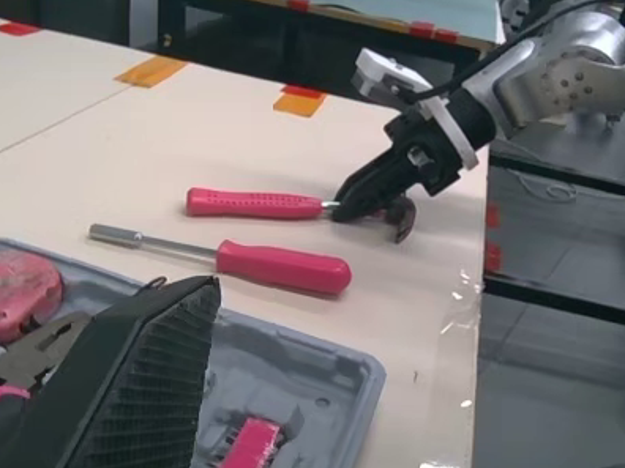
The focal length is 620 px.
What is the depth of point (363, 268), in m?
0.435
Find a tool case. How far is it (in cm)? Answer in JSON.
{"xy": [288, 397], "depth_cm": 29.2}
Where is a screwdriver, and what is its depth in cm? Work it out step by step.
Location: (322, 274)
Edges: (89, 236), (351, 279)
Apparent span = √((351 − 89)² + (279 − 236)²) = 266 px
Real span ≈ 17.4 cm
Depth = focal length × real span ÷ apparent span = 620 × 17.4 ÷ 266 = 40.6 cm
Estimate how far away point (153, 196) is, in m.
0.468
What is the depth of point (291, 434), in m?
0.278
